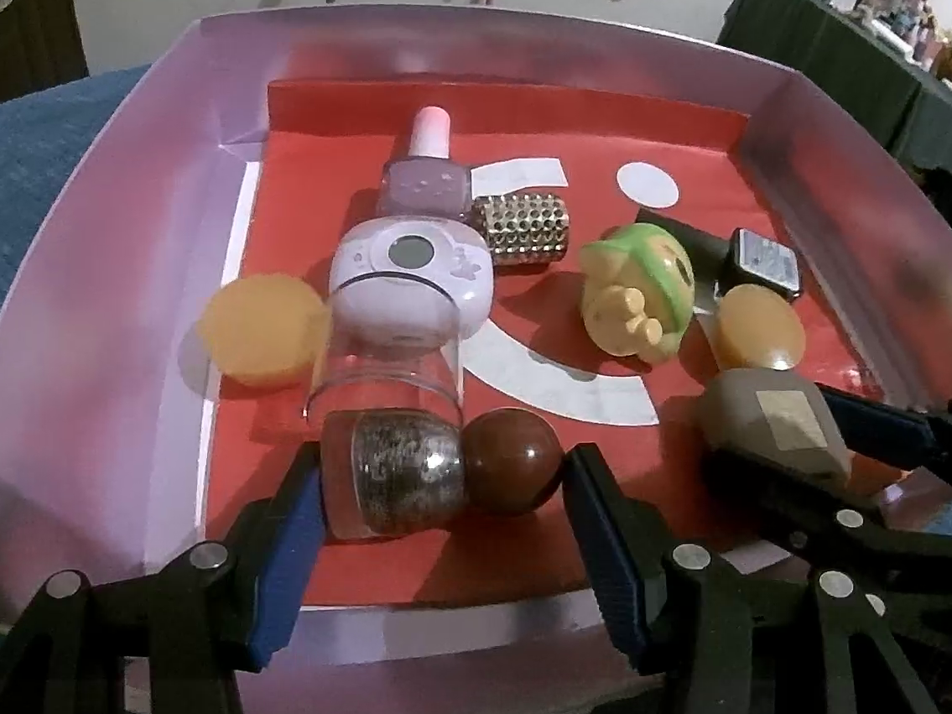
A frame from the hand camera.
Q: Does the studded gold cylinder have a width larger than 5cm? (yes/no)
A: no
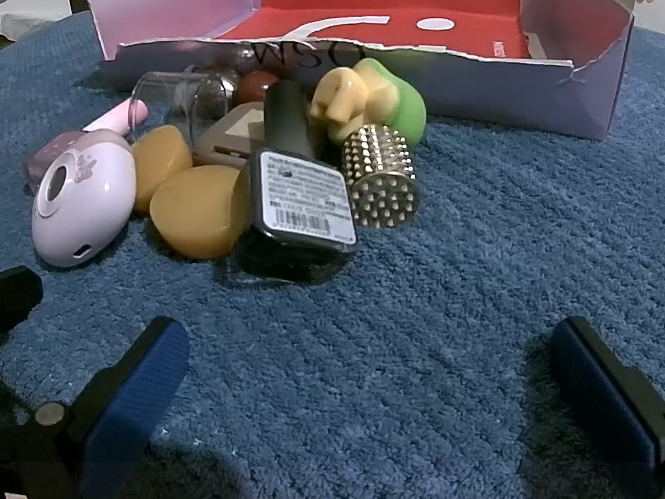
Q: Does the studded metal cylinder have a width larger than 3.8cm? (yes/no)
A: no
